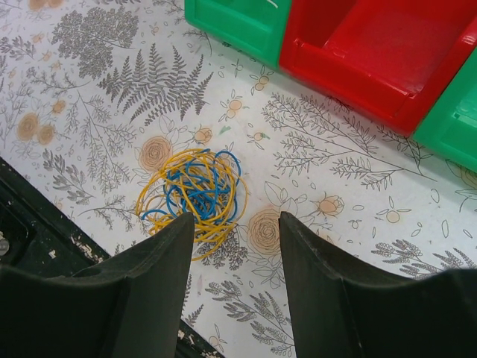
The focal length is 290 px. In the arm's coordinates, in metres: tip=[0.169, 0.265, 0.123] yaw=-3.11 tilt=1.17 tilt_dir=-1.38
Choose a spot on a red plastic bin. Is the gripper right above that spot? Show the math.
Red plastic bin: pixel (386, 56)
Going straight down, the gripper lands at: (281, 237)
Gap right in the picture ≈ 0.098 m
Gap up in the picture ≈ 0.150 m
Picture right, in the arm's axes = (cos(yaw), sin(yaw)) = (cos(-3.11), sin(-3.11)) = (-1.000, -0.032)
Picture up, in the arm's axes = (-sin(yaw), cos(yaw)) = (0.032, -1.000)
Move = gap right × picture right + gap up × picture up = 0.098 × (-1.000, -0.032) + 0.150 × (0.032, -1.000) = (-0.093, -0.153) m
New position = tip + move = (0.169, 0.265) + (-0.093, -0.153) = (0.076, 0.112) m
Distance to move = √((-0.093)² + (-0.153)²) = 0.179 m
Lined up (within 0.02 m)? 0.179 ≥ 0.02, so no
